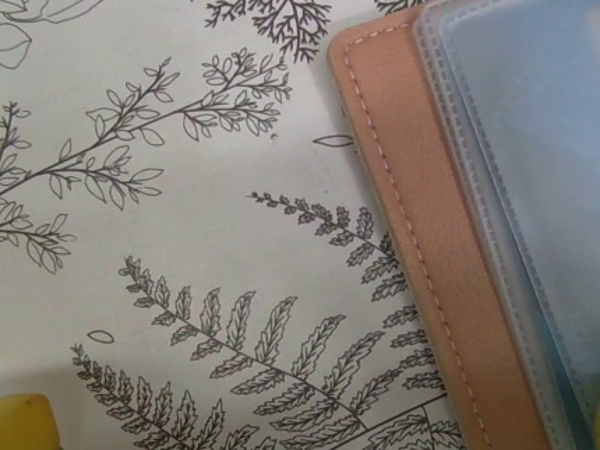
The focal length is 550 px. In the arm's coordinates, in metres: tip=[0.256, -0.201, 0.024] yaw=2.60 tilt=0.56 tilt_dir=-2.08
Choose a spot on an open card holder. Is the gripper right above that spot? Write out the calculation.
Open card holder: pixel (422, 231)
Going straight down, the gripper lands at: (325, 403)
Error right in the picture ~ 0.019 m
Error up in the picture ~ 0.032 m
Picture right, in the arm's axes = (cos(yaw), sin(yaw)) = (cos(2.60), sin(2.60)) = (-0.857, 0.516)
Picture up, in the arm's axes = (-sin(yaw), cos(yaw)) = (-0.516, -0.857)
Move = error right * picture right + error up * picture up = 0.019 * (-0.857, 0.516) + 0.032 * (-0.516, -0.857) = (-0.033, -0.018) m
Goal = tip + move = (0.256, -0.201) + (-0.033, -0.018) = (0.223, -0.219) m
Distance to move = sqrt((-0.033)**2 + (-0.018)**2) = 0.038 m
Lined up (within 0.02 m)? 0.038 >= 0.02, so no
